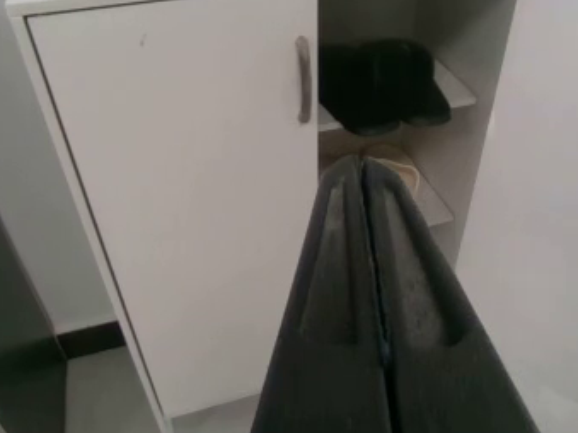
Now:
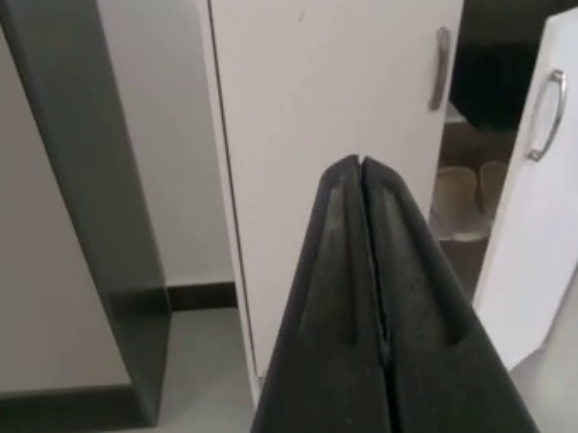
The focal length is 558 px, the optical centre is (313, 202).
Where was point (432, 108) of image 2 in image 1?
[302, 120]
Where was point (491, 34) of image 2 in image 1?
[359, 34]
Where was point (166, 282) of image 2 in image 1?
[54, 329]
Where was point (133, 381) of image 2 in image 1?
out of view
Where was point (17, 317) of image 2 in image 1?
out of view
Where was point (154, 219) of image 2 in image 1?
[27, 265]
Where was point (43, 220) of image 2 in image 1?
out of view
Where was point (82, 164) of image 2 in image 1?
out of view
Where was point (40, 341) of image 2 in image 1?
out of view
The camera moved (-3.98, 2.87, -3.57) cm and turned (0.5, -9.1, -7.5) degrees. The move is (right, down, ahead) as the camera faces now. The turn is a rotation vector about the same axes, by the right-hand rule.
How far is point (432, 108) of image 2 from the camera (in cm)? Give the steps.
In image 1: (302, 120)
Lens distortion: small
Corrected for the turn = (302, 120) rotated by (-0.5, 9.1, 7.5) degrees = (401, 129)
Disparity in x = 401 - 432 = -31 px
Pixels from centre = 401 - 313 = 88 px
Depth = (focal length × move right - pixels from centre × move ahead) / disparity = (558 × (-3.98) - 88 × (-3.57)) / (-31) = (-2220.84 - (-314.16)) / (-31) = -1906.68 / (-31) = 61.5 cm
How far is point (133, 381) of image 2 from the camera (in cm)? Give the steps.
In image 1: out of view, so can't triangulate
Depth by eye ≈ 86.1 cm
